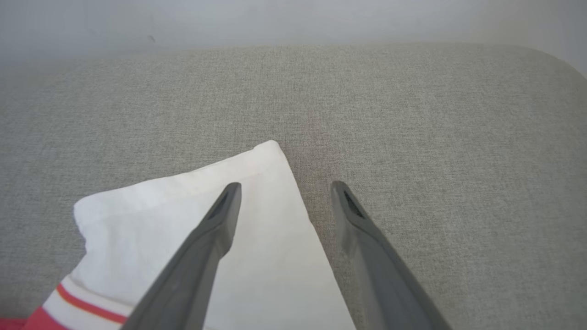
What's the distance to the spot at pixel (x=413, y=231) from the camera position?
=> approx. 13.5 centimetres
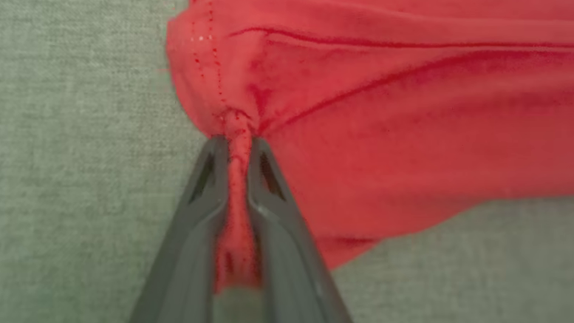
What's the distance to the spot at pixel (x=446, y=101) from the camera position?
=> approx. 12.7 centimetres
